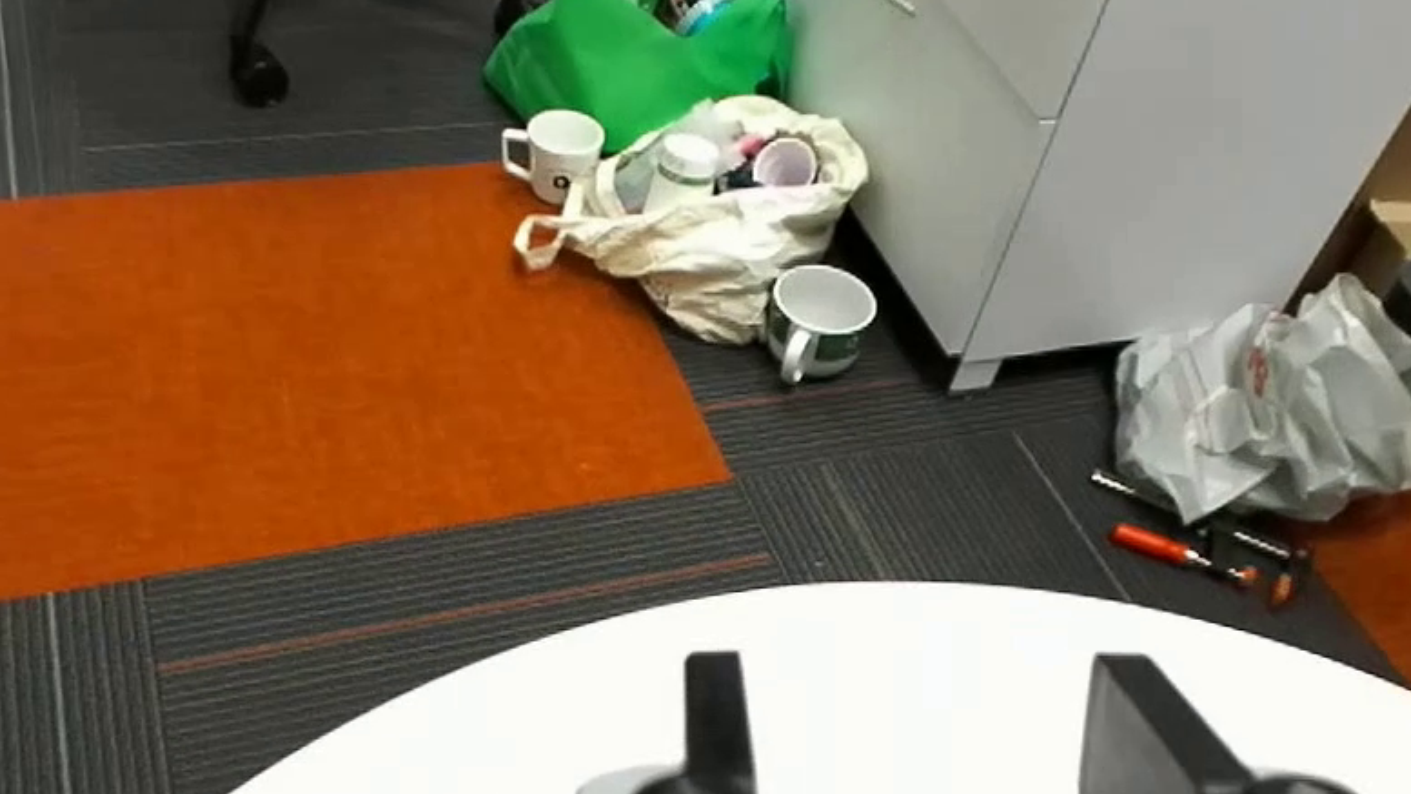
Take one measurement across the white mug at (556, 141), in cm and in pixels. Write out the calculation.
Physical span: about 10.4 cm
Opposite edges: (525, 181), (579, 113)
Apparent span = sqrt((579 - 525)^2 + (181 - 113)^2) = 87 px
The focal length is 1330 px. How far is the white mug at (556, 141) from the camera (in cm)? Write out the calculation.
Depth = focal length * physical span / apparent span = 1330 * 10.4 / 87 = 159.0 cm
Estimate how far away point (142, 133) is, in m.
1.595
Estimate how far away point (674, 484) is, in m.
1.383
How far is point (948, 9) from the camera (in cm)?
135.1
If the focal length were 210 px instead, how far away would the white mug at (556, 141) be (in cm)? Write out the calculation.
Depth = focal length * physical span / apparent span = 210 * 10.4 / 87 = 25.1 cm
